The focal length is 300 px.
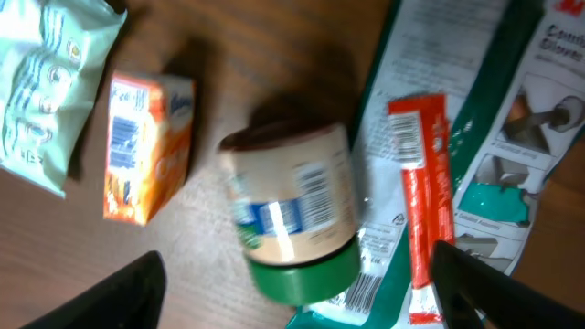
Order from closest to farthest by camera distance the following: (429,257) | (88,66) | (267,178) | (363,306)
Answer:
(267,178) < (88,66) < (429,257) < (363,306)

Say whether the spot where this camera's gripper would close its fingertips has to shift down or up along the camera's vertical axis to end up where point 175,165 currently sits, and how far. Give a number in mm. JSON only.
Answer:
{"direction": "up", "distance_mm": 33}

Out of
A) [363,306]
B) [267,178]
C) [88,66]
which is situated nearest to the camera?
[267,178]

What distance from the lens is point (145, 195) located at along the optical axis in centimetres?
14.7

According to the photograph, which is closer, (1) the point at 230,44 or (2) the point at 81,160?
(1) the point at 230,44

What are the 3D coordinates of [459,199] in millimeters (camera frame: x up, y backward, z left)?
(-22, -178, -103)

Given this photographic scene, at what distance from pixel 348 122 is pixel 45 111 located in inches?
6.83

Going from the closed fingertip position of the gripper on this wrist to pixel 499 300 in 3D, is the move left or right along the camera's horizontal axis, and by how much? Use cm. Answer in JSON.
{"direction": "right", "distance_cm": 4.6}

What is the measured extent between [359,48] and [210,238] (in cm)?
15.9

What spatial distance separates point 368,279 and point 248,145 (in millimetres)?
134

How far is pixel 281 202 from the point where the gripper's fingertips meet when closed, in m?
0.040

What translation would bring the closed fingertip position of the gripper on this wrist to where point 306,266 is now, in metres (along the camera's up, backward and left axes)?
(-0.014, -0.044, -0.008)

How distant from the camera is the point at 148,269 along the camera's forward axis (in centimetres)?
8.6

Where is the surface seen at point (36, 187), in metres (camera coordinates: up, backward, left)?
(-0.018, -0.205, 0.177)

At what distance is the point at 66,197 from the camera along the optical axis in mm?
206

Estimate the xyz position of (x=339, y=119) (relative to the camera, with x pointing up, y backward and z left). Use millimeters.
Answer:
(27, -183, -31)

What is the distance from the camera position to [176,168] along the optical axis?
6.55 inches

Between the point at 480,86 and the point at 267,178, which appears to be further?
the point at 480,86

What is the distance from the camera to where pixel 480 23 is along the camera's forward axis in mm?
154

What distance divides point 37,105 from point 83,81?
1.12 inches

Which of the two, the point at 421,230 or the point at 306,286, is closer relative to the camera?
the point at 306,286

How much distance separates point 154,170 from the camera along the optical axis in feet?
0.474

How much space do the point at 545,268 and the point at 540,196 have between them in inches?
2.20

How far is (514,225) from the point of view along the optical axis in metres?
0.180

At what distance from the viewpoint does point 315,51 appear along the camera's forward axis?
0.173 m

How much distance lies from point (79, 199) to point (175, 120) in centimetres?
11.5

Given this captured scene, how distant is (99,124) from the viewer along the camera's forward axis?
0.623 feet
